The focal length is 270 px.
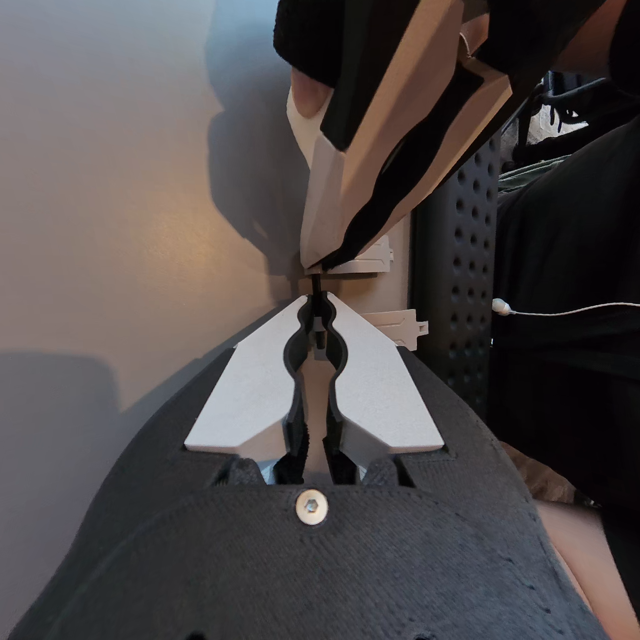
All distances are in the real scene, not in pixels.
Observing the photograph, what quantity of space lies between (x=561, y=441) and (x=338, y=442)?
0.276 m

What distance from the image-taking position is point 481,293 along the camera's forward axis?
227 millimetres

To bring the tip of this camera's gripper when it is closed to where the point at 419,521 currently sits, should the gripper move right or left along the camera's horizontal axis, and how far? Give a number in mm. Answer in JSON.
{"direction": "right", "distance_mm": 18}

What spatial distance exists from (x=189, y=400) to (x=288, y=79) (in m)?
0.169

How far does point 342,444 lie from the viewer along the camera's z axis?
73 millimetres

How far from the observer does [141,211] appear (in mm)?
111

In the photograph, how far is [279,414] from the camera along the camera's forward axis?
0.235 ft

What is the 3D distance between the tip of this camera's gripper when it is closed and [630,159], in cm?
27.2

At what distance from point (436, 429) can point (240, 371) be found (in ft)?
0.192

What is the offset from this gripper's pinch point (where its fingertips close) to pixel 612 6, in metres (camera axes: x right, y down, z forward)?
(0.221, -0.222, 0.049)

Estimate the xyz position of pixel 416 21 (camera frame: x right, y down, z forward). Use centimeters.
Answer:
(2.3, -7.2, 6.5)

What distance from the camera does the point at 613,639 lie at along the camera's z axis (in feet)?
0.607

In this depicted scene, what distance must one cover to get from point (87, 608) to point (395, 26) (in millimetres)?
126

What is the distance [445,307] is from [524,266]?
0.123 meters

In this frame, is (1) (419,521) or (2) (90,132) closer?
(1) (419,521)

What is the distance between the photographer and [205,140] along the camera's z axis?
12.4cm

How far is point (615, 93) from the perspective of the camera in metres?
1.161

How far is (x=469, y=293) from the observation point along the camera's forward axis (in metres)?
0.220

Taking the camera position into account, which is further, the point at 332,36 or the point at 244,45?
the point at 244,45

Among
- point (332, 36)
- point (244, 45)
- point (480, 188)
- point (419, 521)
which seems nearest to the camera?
point (419, 521)

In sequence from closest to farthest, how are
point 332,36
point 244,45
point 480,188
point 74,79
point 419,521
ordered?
point 419,521
point 332,36
point 74,79
point 244,45
point 480,188

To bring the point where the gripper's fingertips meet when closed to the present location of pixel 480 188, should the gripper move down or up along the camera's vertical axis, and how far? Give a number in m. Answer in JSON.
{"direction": "up", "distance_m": 0.092}

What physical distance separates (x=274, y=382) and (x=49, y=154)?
0.114 m

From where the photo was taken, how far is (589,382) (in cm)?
21.2

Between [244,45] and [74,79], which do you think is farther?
[244,45]

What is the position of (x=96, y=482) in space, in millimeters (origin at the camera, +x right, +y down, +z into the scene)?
(-89, 64, 106)

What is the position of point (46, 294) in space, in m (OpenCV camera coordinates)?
(-0.098, -0.009, 0.096)
